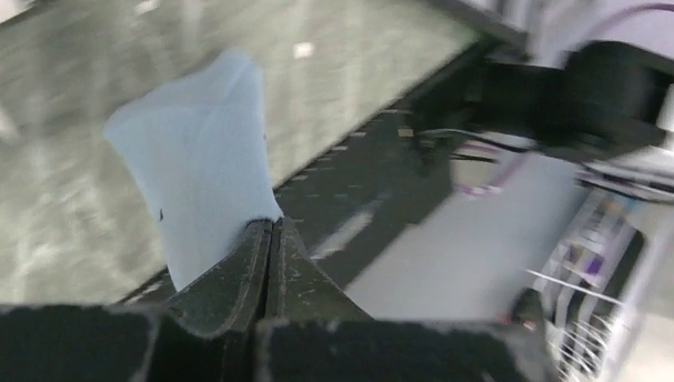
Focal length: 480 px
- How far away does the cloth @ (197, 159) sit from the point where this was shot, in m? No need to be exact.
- around 0.18 m
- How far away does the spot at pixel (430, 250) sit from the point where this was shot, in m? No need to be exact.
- around 0.48 m
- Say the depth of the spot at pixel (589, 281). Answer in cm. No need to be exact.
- around 68 cm
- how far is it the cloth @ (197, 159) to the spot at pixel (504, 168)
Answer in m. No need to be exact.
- around 0.43 m
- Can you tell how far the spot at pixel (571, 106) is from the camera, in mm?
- around 360 mm
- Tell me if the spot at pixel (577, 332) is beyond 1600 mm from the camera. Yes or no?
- no
